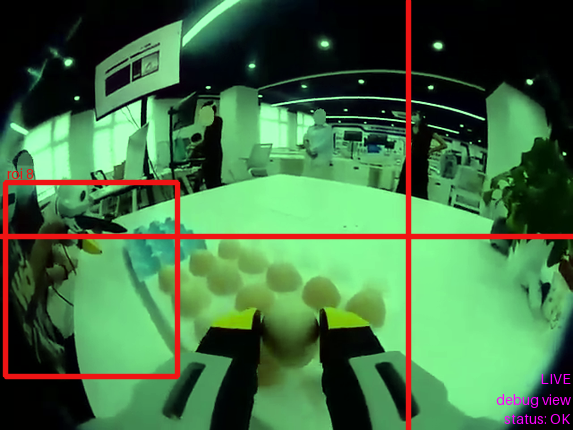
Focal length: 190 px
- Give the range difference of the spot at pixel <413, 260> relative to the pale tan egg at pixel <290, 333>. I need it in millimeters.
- 219 mm
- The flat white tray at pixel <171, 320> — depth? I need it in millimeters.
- 152 mm
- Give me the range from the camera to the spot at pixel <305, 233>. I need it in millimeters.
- 427 mm
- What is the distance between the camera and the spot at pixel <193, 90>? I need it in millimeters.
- 3359 mm
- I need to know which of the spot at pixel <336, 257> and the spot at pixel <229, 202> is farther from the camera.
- The spot at pixel <229, 202>
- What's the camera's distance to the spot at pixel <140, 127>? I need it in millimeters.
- 614 mm
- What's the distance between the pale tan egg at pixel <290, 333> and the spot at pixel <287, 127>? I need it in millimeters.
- 6256 mm
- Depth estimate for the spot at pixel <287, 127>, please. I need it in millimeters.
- 5550 mm
